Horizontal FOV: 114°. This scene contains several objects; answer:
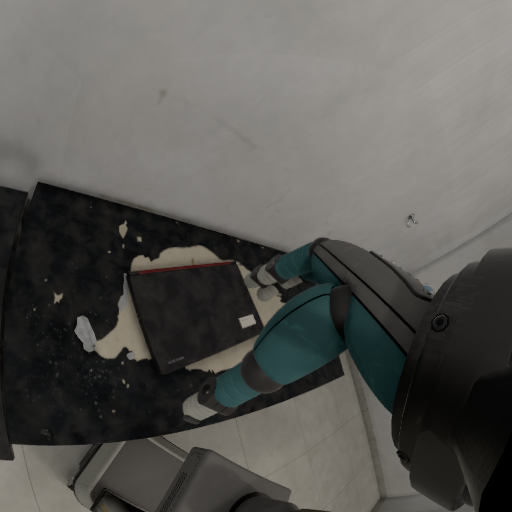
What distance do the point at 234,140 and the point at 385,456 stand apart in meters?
3.154

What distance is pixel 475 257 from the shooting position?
1803 millimetres

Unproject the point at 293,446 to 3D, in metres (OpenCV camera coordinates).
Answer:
(0.274, 1.394, 1.510)

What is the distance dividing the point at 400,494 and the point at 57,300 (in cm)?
344.9

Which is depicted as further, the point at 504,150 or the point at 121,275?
the point at 504,150

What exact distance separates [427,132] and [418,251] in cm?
132.2

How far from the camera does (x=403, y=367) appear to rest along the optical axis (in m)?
0.044

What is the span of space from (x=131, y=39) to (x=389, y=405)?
55.0 centimetres

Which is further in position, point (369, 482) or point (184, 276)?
point (369, 482)

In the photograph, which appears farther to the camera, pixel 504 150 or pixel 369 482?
pixel 369 482

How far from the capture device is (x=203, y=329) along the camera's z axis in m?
0.638

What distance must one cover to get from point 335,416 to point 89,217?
95.50 inches

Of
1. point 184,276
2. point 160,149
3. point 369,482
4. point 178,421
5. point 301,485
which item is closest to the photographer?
point 178,421

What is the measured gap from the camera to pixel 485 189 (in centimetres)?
105.8

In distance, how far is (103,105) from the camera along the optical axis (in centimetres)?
39.9

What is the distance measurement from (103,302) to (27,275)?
190 millimetres

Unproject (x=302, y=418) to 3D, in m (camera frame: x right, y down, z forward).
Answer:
(0.364, 1.272, 1.715)

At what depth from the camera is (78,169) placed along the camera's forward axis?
0.512 metres

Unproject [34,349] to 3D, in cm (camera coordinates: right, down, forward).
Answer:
(-42.9, 18.1, 34.4)

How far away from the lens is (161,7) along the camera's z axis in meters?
0.265

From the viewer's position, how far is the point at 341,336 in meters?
0.074

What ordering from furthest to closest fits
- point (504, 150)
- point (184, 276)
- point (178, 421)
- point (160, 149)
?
point (504, 150)
point (184, 276)
point (160, 149)
point (178, 421)

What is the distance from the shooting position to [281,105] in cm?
51.5
